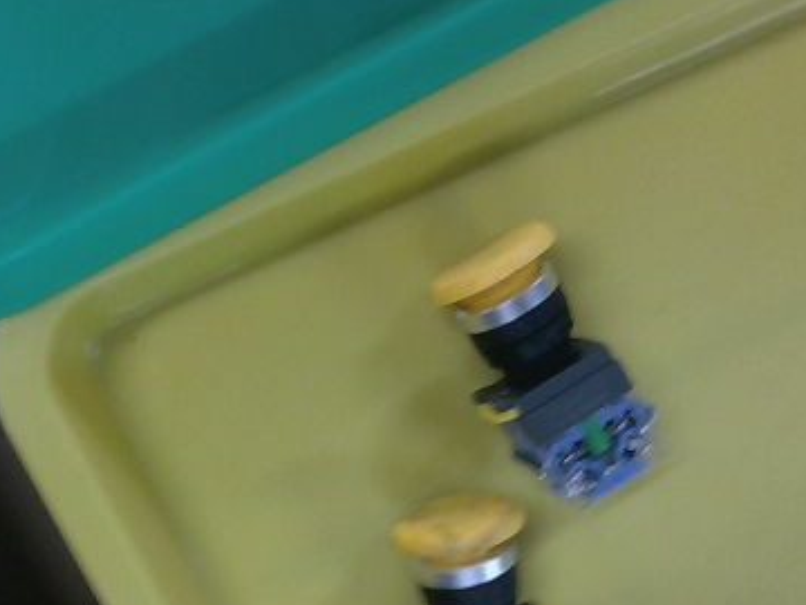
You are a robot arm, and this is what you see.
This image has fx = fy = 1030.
Guess how far the outer yellow button at x=500, y=270 is from the lens. Round it.
Answer: About 28cm from the camera.
is the outer yellow button at x=500, y=270 over 2.6cm wide
Write 1 for yes and 0 for no.
Answer: 0
how long is the outer yellow button at x=500, y=270
Round it.
Answer: around 4cm
